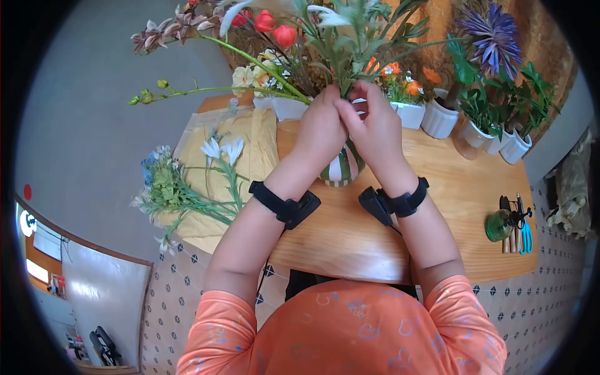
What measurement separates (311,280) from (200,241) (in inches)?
14.08

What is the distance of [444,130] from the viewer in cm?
42.6

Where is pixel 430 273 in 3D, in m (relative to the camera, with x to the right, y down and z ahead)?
(0.199, 0.145, 0.248)

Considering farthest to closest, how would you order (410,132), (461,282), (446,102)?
1. (410,132)
2. (446,102)
3. (461,282)

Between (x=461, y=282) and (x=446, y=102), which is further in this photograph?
(x=446, y=102)

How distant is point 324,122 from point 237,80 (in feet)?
1.121

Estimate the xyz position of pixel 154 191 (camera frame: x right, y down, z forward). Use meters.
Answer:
(-0.516, 0.020, 0.487)

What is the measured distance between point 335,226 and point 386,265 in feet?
0.473

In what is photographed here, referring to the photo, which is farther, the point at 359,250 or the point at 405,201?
the point at 359,250

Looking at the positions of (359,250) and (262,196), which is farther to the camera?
(359,250)

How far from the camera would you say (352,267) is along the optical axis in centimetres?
37.1

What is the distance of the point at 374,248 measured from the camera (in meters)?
0.381

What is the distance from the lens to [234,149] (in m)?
0.493

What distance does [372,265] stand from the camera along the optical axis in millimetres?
368

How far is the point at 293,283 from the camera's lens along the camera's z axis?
23.24 inches

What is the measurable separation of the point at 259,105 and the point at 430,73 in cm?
48.2

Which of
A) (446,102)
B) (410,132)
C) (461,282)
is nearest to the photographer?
(461,282)

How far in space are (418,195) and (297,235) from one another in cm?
27.3

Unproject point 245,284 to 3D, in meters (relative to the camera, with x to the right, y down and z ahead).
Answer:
(-0.094, 0.146, 0.245)

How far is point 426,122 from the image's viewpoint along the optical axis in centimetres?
44.0

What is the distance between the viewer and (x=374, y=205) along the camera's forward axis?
0.275 metres

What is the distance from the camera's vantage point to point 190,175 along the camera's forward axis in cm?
53.9

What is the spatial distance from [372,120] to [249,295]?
11.56 inches
